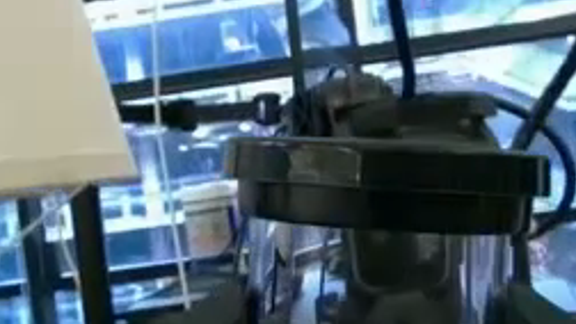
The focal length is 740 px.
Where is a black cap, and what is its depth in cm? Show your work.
Position in the image: (426, 185)
Edges: (385, 228), (389, 139)
Apparent size = √((389 − 385)² + (228 − 139)²) = 89 px
True size ≈ 1.0 cm
Depth = focal length × true size / apparent size = 740 × 1.0 / 89 = 8.3 cm
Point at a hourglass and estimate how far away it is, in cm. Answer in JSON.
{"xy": [387, 217], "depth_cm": 8.5}
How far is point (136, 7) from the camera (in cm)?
312.8
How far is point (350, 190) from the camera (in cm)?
8.5
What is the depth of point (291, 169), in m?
0.088
